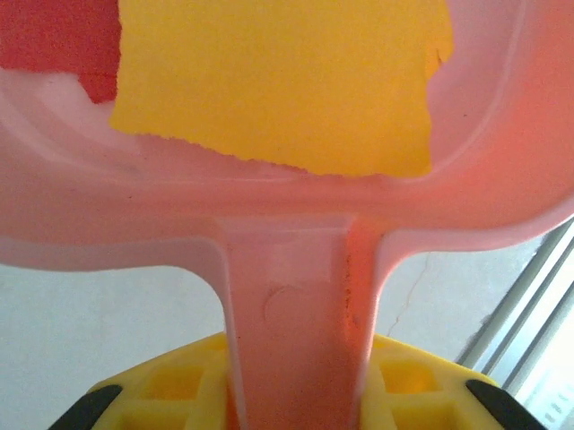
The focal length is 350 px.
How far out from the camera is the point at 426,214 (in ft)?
0.24

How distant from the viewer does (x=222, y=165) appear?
0.266 feet

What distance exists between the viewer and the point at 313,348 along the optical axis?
66mm

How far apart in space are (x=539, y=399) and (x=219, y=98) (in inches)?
15.21

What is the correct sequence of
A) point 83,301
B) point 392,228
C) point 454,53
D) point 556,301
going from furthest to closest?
point 556,301 → point 83,301 → point 454,53 → point 392,228

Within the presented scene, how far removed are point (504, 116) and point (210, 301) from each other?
0.18m

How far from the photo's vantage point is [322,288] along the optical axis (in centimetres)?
6.5

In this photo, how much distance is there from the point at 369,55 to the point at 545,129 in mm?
43

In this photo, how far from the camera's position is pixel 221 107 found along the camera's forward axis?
0.08 meters

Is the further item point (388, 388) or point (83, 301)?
point (83, 301)

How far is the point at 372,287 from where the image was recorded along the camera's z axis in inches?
2.46

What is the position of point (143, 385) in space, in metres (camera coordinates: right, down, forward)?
(-0.027, 0.032, 0.066)

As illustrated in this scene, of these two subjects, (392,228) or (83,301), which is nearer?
(392,228)

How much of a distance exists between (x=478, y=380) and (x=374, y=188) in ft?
0.14

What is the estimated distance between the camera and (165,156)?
82mm

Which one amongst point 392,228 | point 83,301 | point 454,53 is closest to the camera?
point 392,228

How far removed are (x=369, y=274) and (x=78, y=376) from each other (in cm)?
20.3

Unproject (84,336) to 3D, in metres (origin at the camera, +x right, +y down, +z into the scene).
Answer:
(-0.112, 0.067, 0.193)

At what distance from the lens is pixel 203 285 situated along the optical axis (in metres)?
0.21

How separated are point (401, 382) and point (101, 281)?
17.3cm

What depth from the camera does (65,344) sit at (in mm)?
191

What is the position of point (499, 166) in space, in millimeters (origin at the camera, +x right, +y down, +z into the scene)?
(49, -11, 82)

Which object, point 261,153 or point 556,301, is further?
point 556,301
